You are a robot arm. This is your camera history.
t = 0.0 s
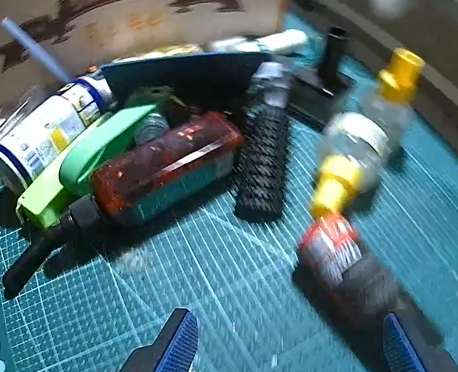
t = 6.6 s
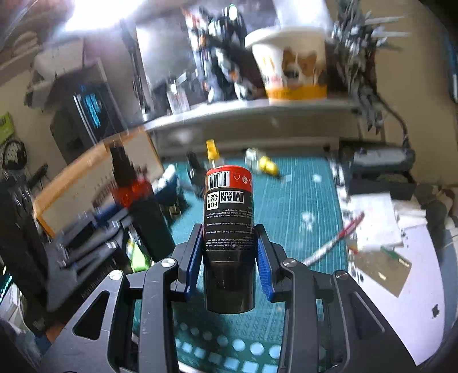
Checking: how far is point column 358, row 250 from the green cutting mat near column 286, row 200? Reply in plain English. The segment joining point column 358, row 250 and the green cutting mat near column 286, row 200 has a length of 15.5 centimetres.
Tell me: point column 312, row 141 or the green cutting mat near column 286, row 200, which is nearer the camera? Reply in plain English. Of point column 312, row 141 and the green cutting mat near column 286, row 200, nearest the camera position is the green cutting mat near column 286, row 200.
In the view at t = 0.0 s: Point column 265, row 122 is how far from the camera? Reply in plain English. The depth of point column 265, row 122 is 26.3 centimetres.
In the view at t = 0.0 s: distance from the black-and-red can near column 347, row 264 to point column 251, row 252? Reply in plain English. Taking depth into account, the black-and-red can near column 347, row 264 and point column 251, row 252 are 6.3 centimetres apart.
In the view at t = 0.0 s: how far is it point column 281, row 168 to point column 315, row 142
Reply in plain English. As the crow flies, point column 281, row 168 to point column 315, row 142 is 5.0 centimetres.
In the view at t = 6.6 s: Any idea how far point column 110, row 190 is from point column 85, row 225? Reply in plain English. The real-world distance between point column 110, row 190 and point column 85, row 225 is approximately 21.5 centimetres.
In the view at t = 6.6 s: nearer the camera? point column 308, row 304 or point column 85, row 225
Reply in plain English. Of point column 308, row 304 and point column 85, row 225, the one in front from the camera's view is point column 308, row 304.
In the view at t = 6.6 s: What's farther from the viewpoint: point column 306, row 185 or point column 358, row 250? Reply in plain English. Between point column 306, row 185 and point column 358, row 250, the more distant from the lens is point column 306, row 185.
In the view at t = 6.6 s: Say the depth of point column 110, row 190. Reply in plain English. The distance between the lens and point column 110, row 190 is 32.1 centimetres.
